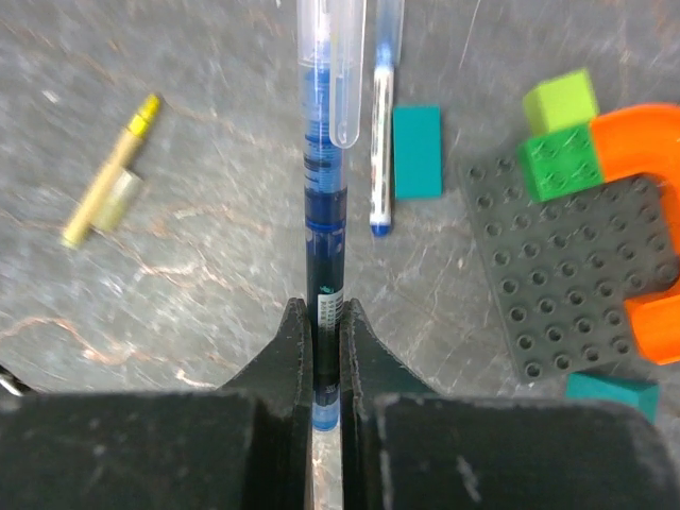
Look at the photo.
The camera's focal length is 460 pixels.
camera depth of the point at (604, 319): 9.7 inches
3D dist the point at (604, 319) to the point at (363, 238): 5.4 inches
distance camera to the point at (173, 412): 1.3 inches
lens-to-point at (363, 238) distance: 10.5 inches
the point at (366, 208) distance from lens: 10.4 inches
